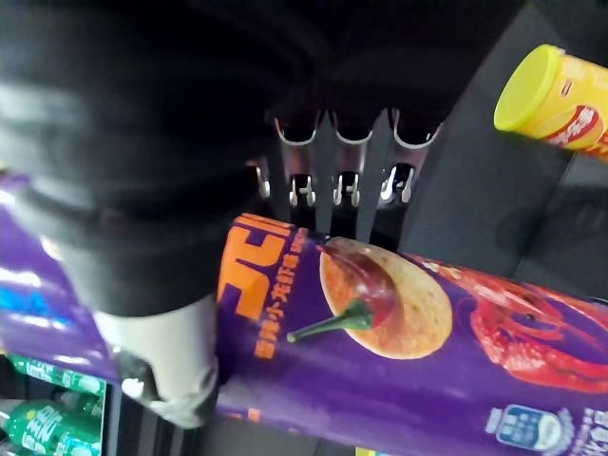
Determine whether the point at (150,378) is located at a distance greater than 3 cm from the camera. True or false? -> True.
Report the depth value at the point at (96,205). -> Somewhere near 4.5 cm.
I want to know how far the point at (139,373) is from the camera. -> I'd say 6.6 cm.
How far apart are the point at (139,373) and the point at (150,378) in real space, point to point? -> Straight line: 0.3 cm.
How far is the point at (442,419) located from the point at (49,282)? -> Somewhere around 12.1 cm.
